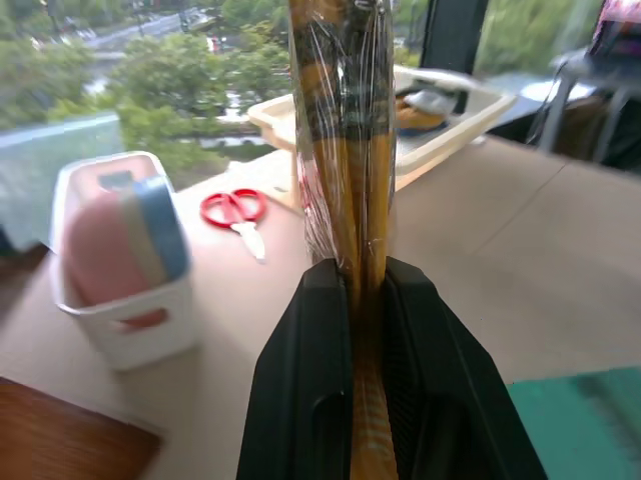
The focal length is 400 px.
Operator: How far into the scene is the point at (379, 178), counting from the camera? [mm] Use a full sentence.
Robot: The point at (379, 178) is at a depth of 86 millimetres.
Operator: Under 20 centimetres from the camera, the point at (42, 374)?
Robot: No
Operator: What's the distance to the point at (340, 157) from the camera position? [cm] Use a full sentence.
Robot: The point at (340, 157) lies at roughly 8.5 centimetres from the camera.
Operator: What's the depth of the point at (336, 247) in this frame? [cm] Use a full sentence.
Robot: The depth of the point at (336, 247) is 8.5 centimetres.
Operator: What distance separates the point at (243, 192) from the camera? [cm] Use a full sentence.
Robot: The estimated depth of the point at (243, 192) from the camera is 52.8 centimetres.
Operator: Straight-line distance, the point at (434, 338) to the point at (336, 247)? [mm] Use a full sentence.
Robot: The distance separating the point at (434, 338) and the point at (336, 247) is roughly 29 millimetres.
